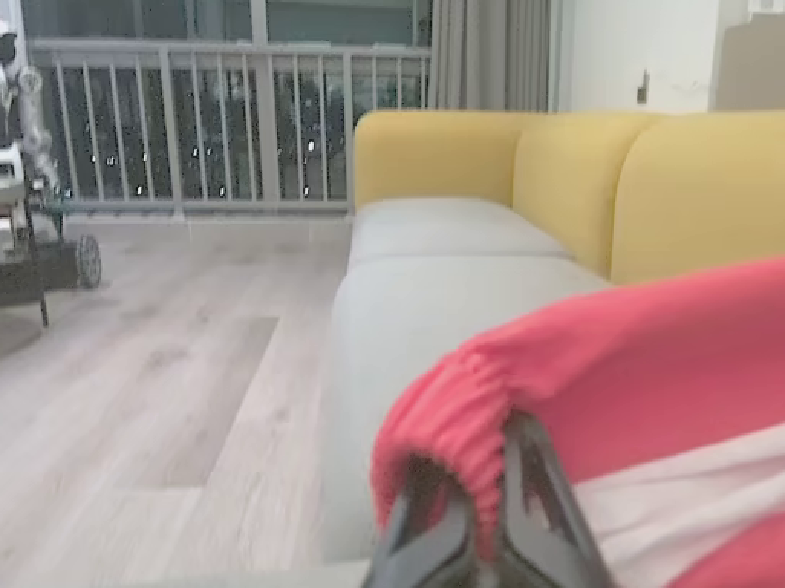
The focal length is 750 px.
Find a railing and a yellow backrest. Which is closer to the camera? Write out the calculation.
Railing: at (198, 124), depth ≈ 347.8 cm
Yellow backrest: at (749, 186), depth ≈ 111.0 cm
Compare the depths: 111.0 < 347.8
Closer to the camera: yellow backrest
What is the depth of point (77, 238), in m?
2.629
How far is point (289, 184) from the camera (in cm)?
358.3
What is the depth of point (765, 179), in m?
1.061
